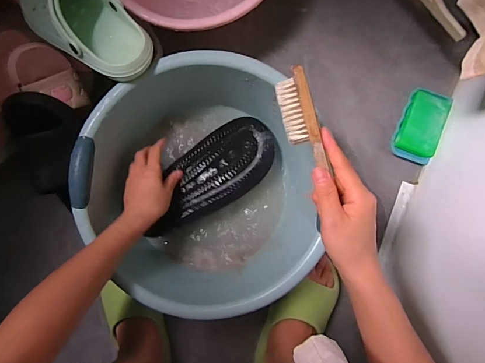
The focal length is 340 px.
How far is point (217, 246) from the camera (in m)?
0.463
